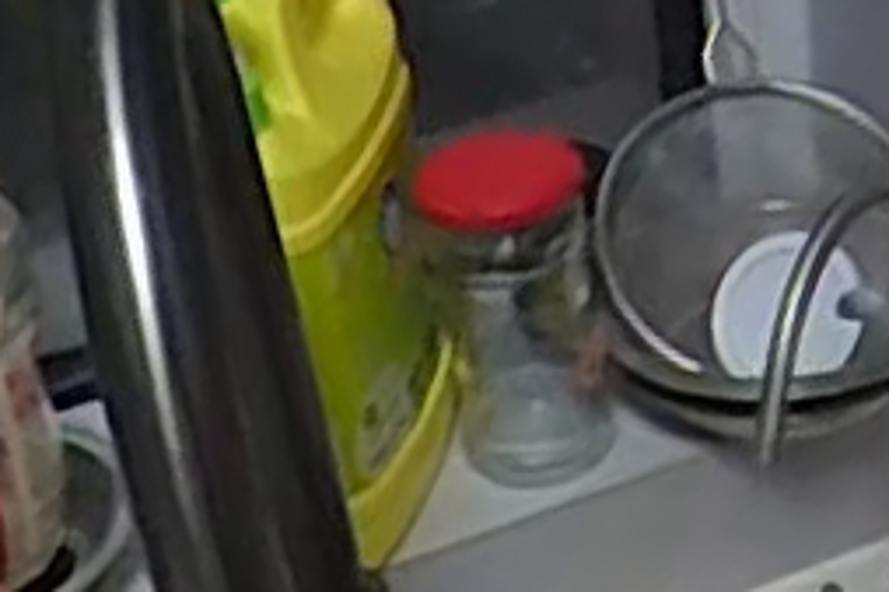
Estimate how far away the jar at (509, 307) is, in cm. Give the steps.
Edges: (492, 128), (531, 489)
True size ≈ 14.7 cm
Size in pixels = √((531 - 492)² + (489 - 128)²) = 363 px
Focal length ≈ 2040 px
Depth = focal length · true size / size in pixels = 2040 · 14.7 / 363 = 82.6 cm
